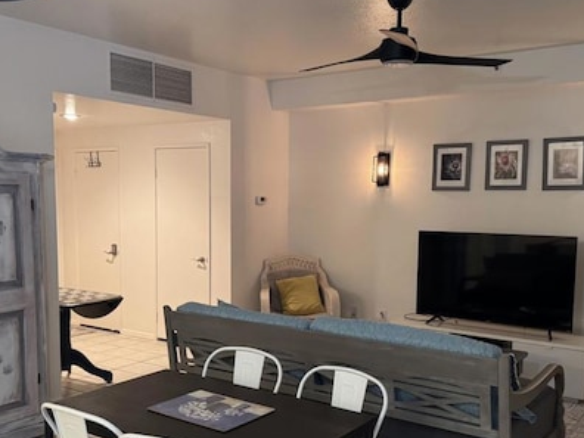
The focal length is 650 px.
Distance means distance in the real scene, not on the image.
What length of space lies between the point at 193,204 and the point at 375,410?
3.88 m

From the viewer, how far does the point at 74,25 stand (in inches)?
179

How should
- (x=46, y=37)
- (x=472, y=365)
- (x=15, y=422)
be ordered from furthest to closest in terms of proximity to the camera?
(x=46, y=37), (x=15, y=422), (x=472, y=365)

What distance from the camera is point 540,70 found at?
17.5 feet

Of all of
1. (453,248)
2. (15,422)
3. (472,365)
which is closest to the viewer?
(472,365)

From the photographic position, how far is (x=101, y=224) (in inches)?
292

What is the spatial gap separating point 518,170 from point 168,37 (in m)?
3.10

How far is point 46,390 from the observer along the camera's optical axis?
13.1 feet

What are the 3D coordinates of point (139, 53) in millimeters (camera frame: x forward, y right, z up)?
(5294, -1221, 1312)

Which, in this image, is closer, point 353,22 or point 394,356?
point 394,356

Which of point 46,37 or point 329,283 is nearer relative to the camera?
point 46,37

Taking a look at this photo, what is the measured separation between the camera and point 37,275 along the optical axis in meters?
3.90

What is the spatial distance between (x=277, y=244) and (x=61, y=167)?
9.44 feet

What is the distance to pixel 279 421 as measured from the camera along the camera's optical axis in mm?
2358

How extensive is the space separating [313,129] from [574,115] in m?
2.51

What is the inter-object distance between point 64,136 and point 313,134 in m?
3.00

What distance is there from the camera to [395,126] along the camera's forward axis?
6.37m

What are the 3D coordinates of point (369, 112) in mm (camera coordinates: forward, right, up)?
(6531, 754, 1032)

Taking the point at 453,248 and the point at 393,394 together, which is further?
the point at 453,248

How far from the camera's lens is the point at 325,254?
269 inches

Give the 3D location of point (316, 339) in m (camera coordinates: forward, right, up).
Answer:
(3.19, 0.12, -0.60)

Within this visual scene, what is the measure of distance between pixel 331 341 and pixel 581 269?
3.17 meters

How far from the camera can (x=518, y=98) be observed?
18.7ft
